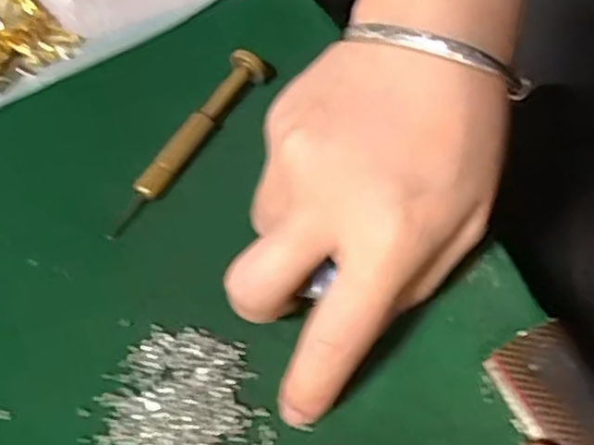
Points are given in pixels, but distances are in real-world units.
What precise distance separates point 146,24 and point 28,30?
50 mm

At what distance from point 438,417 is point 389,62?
0.12 m

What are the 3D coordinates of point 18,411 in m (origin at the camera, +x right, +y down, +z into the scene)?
(-0.092, 0.062, 0.237)

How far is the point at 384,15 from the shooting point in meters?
0.22

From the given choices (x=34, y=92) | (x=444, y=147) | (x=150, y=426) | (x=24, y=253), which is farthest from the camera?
(x=34, y=92)

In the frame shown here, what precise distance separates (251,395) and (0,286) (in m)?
0.10

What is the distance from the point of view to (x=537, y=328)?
252 mm

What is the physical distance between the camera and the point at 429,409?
0.24 metres

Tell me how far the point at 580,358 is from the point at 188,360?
137mm

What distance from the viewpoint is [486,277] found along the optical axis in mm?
263

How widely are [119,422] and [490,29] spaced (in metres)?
0.17

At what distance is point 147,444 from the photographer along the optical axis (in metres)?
0.23

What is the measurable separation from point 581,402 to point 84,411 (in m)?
0.17

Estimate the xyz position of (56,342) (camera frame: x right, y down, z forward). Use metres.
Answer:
(-0.083, 0.042, 0.247)

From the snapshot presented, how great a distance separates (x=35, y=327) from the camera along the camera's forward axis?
0.25 meters

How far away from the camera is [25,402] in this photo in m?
0.24

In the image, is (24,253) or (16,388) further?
(24,253)

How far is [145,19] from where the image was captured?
319mm

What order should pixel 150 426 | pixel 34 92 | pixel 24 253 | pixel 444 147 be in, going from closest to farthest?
pixel 444 147
pixel 150 426
pixel 24 253
pixel 34 92

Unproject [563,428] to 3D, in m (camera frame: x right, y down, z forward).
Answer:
(0.089, 0.069, 0.234)

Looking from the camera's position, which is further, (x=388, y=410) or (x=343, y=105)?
(x=388, y=410)

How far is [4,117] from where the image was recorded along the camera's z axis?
295mm

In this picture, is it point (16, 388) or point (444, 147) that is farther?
point (16, 388)
